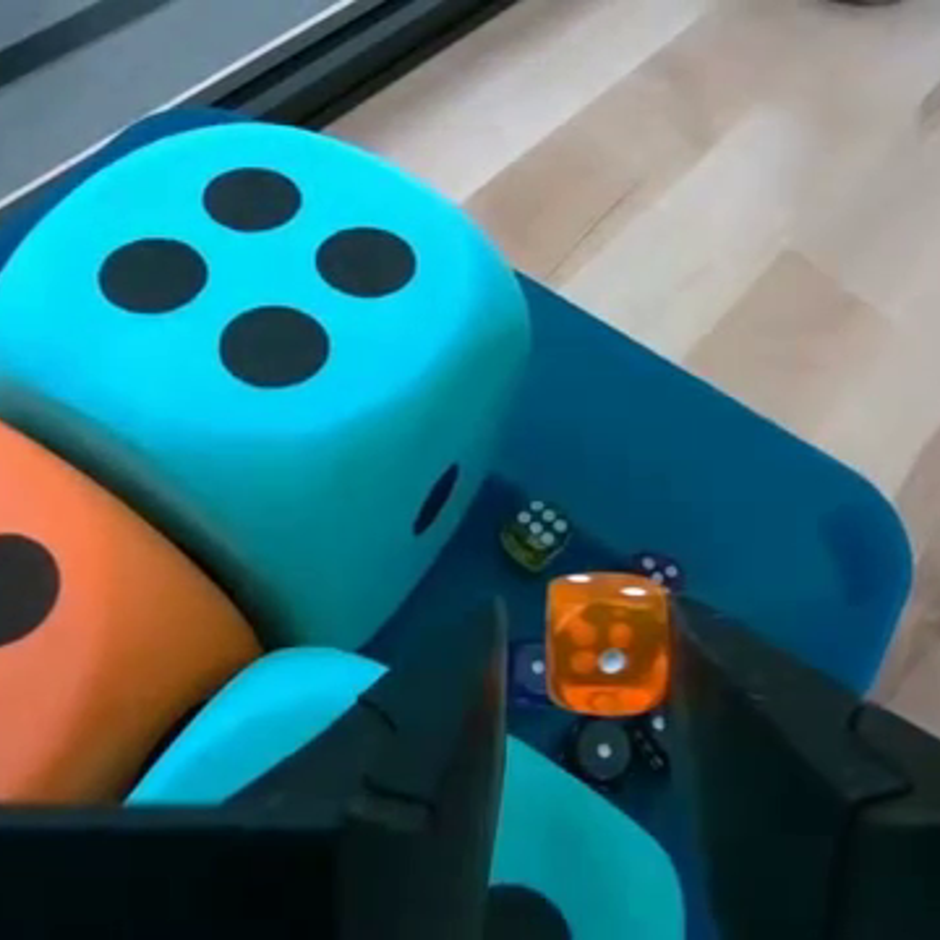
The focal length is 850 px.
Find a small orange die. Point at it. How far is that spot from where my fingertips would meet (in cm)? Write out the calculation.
Where the fingertips would meet: pixel (589, 625), depth ≈ 11.0 cm
Small orange die: pixel (607, 643), depth ≈ 10.7 cm
Ahead = object depth − fingertip depth = 10.7 − 11.0 = -0.3 cm
Right of the fingertips ≈ 0.2 cm
Down from the fingertips ≈ 0.2 cm
Distance = √(ahead² + right² + down²) = √((-0.3)² + 0.2² + 0.2²) = 0.4 cm
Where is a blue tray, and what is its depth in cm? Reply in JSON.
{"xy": [792, 510], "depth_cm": 17.8}
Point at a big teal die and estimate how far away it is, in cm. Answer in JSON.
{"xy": [257, 353], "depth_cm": 13.6}
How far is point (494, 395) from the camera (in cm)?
17.2
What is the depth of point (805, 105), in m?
0.32
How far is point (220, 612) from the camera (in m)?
0.14
